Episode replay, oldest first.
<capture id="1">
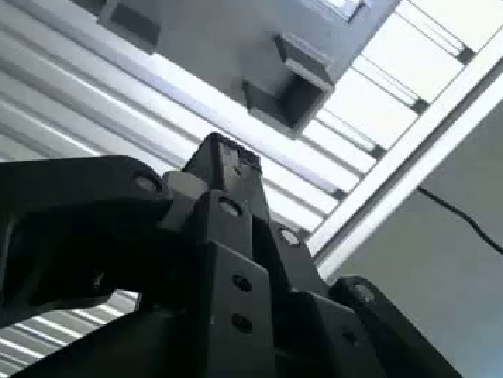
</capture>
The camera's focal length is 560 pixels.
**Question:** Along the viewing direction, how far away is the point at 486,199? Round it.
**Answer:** Looks like 136 cm.

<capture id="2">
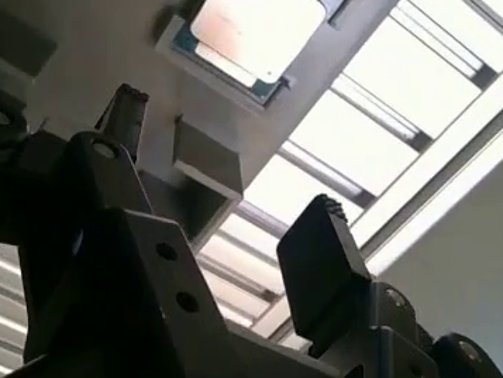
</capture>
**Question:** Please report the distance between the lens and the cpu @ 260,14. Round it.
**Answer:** I'd say 21 cm.

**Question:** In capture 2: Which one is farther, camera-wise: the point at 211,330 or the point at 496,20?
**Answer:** Probably the point at 496,20.

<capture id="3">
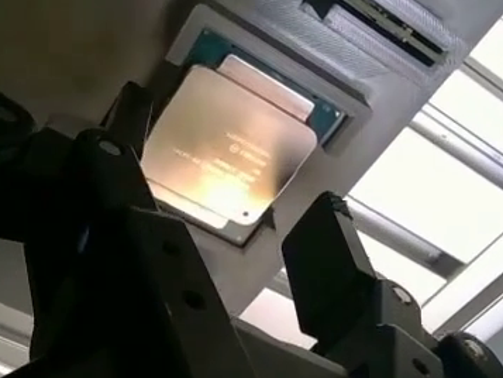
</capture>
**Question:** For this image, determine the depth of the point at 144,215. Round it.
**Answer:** It's 9 cm away.

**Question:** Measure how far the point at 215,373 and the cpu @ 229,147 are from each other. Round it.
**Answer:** About 9 cm.

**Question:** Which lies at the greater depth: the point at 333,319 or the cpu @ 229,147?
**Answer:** That's the cpu @ 229,147.

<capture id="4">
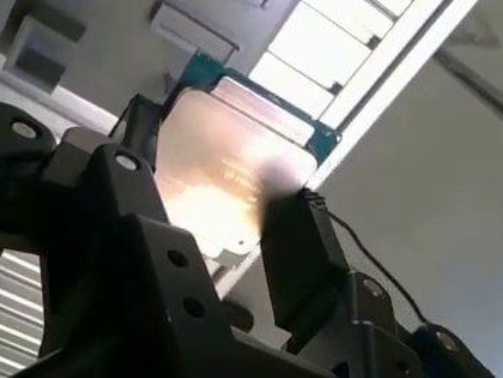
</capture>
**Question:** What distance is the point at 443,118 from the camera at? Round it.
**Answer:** 136 cm, roughly.

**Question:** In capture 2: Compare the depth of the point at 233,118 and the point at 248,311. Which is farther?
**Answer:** It's the point at 248,311.

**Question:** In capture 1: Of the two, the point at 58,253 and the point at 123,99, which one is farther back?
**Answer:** That's the point at 123,99.

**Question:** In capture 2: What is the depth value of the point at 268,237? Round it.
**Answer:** Roughly 30 cm from the viewpoint.

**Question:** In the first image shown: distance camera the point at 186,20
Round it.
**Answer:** Around 32 cm.

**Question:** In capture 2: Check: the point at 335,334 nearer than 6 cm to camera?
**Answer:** No

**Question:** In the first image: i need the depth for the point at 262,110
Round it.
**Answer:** About 31 cm from the camera.

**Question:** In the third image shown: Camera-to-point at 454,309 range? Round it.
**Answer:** Around 23 cm.

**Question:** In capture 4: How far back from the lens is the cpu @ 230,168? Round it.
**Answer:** Looks like 15 cm.

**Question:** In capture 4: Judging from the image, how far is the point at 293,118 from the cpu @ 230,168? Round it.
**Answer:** Looks like 2 cm.

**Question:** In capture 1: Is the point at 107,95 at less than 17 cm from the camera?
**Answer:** No

